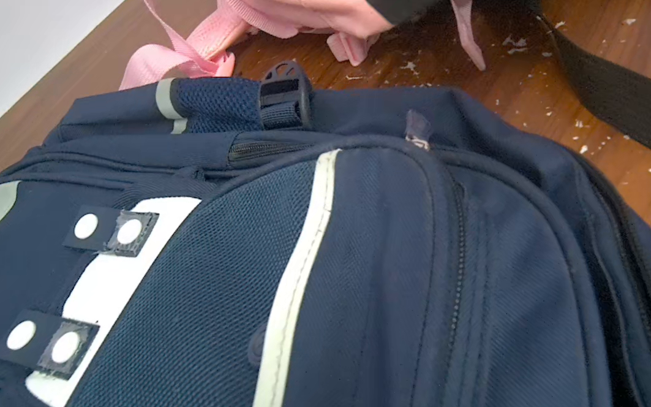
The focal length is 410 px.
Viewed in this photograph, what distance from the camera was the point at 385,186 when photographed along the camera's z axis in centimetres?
13.2

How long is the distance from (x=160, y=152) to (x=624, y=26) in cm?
26.6

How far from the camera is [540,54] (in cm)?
21.9

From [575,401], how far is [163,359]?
0.379 feet

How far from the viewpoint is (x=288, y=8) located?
26.3cm

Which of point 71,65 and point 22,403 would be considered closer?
point 22,403

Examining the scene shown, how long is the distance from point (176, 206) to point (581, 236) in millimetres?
173

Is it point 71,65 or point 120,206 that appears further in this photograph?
point 71,65

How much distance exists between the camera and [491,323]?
99 millimetres

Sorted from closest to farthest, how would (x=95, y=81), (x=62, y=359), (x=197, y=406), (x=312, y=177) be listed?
(x=197, y=406)
(x=312, y=177)
(x=62, y=359)
(x=95, y=81)

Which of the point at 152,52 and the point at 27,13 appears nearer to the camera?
the point at 152,52

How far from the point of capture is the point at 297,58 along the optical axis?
1.017 ft

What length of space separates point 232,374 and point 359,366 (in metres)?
0.04

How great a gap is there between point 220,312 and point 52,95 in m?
0.41

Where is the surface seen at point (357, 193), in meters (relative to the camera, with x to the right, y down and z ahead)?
(0.011, -0.003, 0.135)

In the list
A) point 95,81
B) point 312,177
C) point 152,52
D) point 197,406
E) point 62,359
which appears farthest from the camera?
point 95,81

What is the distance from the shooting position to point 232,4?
30.3cm

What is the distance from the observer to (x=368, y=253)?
4.81 inches

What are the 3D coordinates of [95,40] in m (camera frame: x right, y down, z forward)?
(-0.233, -0.159, 0.486)

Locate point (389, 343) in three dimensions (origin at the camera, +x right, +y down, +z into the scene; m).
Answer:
(0.017, 0.034, 0.103)

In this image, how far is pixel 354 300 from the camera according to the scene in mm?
115

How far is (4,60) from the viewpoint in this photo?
482 millimetres

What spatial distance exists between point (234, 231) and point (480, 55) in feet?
0.56
